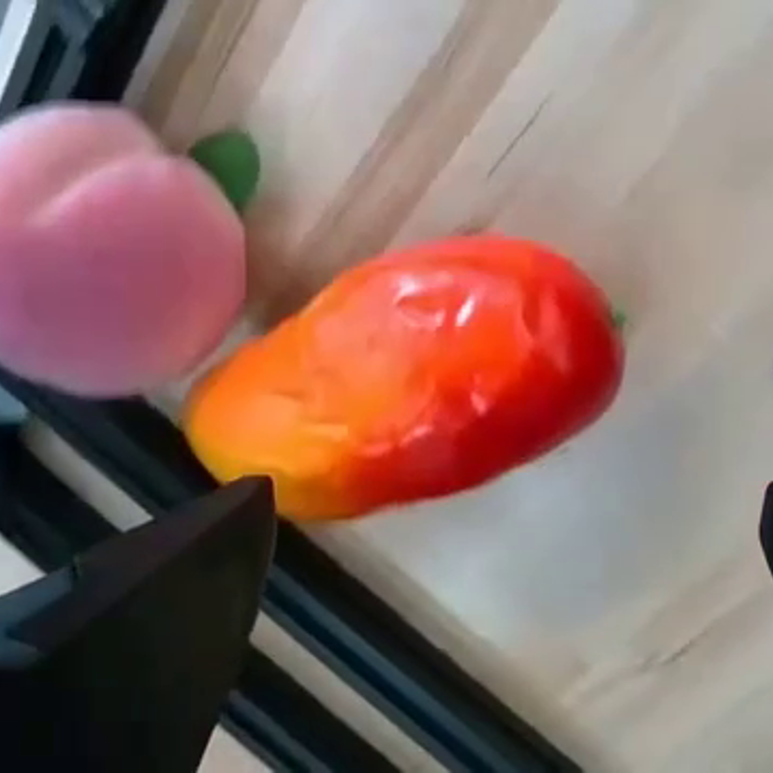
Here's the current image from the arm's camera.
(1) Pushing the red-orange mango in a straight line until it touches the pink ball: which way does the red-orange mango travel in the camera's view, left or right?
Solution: Left
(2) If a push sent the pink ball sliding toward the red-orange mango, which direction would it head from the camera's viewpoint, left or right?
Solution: Right
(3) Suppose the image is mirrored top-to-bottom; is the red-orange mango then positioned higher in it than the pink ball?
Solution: Yes
